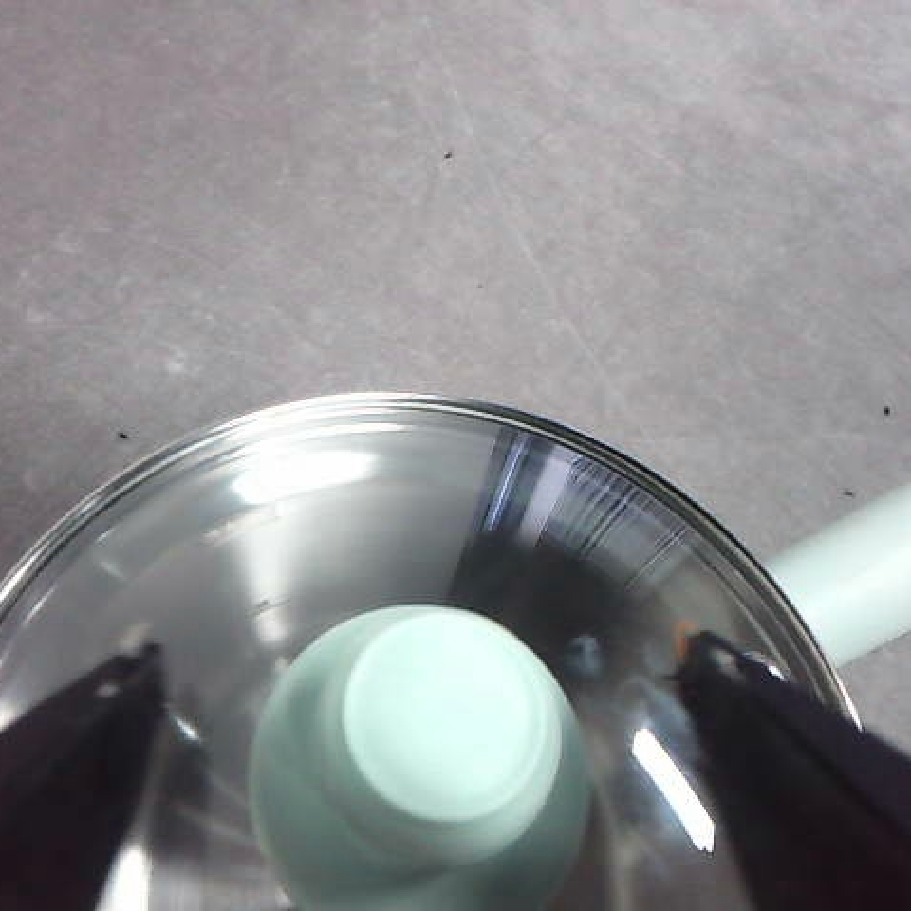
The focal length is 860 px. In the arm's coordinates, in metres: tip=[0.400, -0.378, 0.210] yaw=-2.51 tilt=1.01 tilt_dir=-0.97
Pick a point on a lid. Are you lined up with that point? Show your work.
Lid: at (291, 520)
Spot straight below the gripper: (433, 663)
Offset right in the picture ≈ -0.025 m
Offset up in the picture ≈ 0.038 m
Picture right, in the arm's axes = (cos(yaw), sin(yaw)) = (cos(-2.51), sin(-2.51)) = (-0.807, -0.590)
Picture up, in the arm's axes = (-sin(yaw), cos(yaw)) = (0.590, -0.807)
Move = offset right × picture right + offset up × picture up = -0.025 × (-0.807, -0.590) + 0.038 × (0.590, -0.807) = (0.043, -0.016) m
Target = tip + move = (0.400, -0.378) + (0.043, -0.016) = (0.443, -0.394) m
Length of the move = √(0.043² + (-0.016)²) = 0.046 m
Lined up (within 0.02 m)? 0.046 ≥ 0.02, so no
